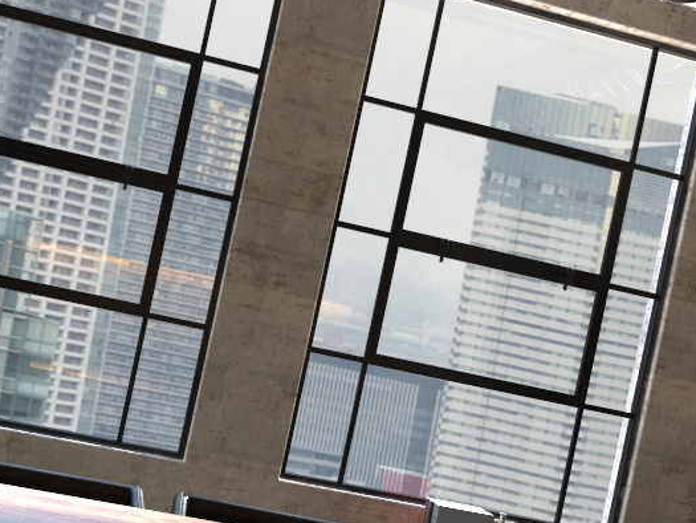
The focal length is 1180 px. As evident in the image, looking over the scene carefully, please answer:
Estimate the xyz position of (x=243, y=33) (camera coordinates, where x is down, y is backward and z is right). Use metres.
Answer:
(-1.09, -5.65, -0.50)

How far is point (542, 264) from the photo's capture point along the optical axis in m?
5.95

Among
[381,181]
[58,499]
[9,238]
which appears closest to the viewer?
[58,499]

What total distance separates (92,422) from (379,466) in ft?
4.64

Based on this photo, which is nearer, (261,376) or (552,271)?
(261,376)

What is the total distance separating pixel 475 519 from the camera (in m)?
5.27

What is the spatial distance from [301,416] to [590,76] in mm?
2249

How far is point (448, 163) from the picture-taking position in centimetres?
586

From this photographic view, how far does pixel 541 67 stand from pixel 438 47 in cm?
54

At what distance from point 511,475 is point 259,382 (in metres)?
1.38

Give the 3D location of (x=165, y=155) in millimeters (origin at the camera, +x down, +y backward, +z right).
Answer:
(-498, -5563, -867)

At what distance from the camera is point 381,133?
5788mm

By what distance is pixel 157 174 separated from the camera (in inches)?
218

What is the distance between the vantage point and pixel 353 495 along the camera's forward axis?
5.66m

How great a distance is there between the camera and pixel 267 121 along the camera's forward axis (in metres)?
5.60

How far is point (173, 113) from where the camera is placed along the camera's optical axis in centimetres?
557

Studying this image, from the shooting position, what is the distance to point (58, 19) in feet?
17.9

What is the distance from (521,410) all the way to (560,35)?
190 cm

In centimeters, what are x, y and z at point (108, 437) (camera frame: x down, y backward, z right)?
(83, -549, -113)

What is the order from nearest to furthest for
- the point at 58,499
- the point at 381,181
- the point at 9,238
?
the point at 58,499 → the point at 9,238 → the point at 381,181

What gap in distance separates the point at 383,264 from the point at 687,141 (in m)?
1.73

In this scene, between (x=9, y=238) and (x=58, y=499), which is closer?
(x=58, y=499)

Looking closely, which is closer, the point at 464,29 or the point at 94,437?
the point at 94,437
